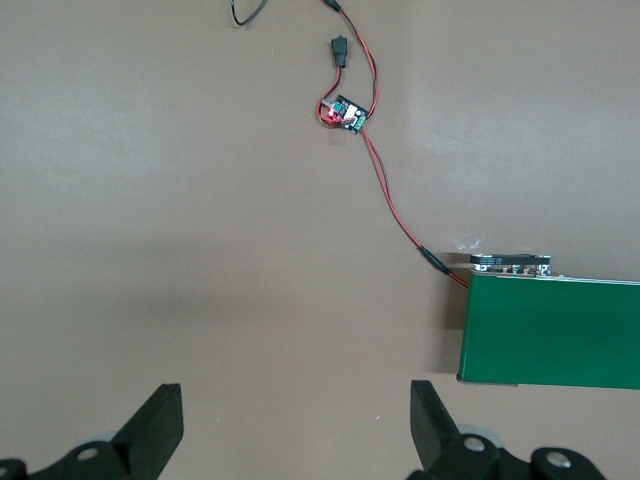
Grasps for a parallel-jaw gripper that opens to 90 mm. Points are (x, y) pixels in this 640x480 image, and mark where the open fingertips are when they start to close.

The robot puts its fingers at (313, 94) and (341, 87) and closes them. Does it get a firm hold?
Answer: No

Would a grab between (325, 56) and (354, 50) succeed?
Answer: Yes

